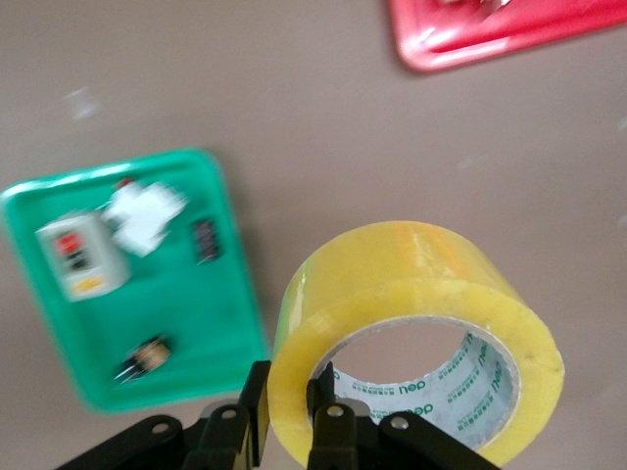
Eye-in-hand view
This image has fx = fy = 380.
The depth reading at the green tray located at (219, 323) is 527 mm.
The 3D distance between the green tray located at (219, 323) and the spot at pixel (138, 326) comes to 113 mm.
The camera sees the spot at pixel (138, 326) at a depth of 524 mm.
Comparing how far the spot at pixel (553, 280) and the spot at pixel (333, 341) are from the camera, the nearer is the spot at pixel (333, 341).
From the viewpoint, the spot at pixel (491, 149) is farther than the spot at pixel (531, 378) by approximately 336 mm.
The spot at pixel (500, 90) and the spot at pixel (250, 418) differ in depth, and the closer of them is the spot at pixel (250, 418).
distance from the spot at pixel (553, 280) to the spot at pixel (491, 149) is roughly 212 mm
